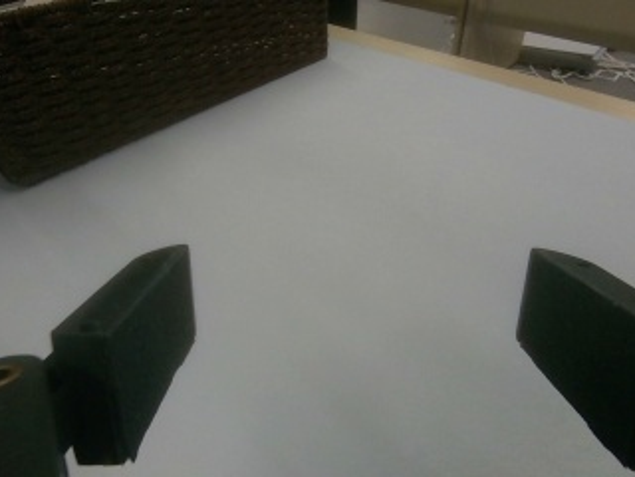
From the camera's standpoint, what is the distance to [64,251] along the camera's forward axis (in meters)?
0.292

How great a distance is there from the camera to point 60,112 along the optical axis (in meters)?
0.339

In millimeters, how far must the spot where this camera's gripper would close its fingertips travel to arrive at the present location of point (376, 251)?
169

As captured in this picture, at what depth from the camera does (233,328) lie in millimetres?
239

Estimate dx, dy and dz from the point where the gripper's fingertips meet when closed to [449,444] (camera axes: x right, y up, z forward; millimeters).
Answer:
(49, -84, 77)

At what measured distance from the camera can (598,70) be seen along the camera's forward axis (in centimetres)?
210.2

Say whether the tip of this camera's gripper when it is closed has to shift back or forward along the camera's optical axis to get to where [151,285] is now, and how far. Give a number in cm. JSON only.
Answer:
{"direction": "back", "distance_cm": 3.1}

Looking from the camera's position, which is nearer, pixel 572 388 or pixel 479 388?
pixel 572 388

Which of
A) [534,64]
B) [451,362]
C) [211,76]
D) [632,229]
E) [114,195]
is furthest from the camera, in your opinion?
[534,64]

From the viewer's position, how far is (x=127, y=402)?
7.0 cm

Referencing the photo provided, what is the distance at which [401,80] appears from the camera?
0.476 metres

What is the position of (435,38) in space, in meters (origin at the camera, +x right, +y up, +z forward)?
(0.563, 0.952, 2.050)

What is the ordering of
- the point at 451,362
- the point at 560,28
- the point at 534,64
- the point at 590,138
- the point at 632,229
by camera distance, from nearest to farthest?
the point at 451,362 < the point at 632,229 < the point at 590,138 < the point at 560,28 < the point at 534,64

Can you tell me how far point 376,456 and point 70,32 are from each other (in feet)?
1.156

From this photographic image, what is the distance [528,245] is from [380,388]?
14.4 centimetres

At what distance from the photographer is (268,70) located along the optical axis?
47.5 centimetres

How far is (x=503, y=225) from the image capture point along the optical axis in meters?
0.293

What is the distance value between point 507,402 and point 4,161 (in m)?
0.381

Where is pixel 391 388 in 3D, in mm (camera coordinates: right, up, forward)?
(36, -73, 209)

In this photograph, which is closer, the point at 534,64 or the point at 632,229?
the point at 632,229

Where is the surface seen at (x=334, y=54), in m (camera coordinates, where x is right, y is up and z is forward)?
(0.021, 0.229, 0.536)

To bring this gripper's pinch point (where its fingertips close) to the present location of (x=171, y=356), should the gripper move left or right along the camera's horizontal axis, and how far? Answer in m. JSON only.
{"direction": "left", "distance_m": 0.038}

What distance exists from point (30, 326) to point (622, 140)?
46.4 cm

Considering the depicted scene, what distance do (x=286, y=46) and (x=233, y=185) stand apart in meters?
0.224

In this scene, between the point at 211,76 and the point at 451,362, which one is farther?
the point at 211,76

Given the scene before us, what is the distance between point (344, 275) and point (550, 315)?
0.178m

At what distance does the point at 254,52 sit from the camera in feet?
1.486
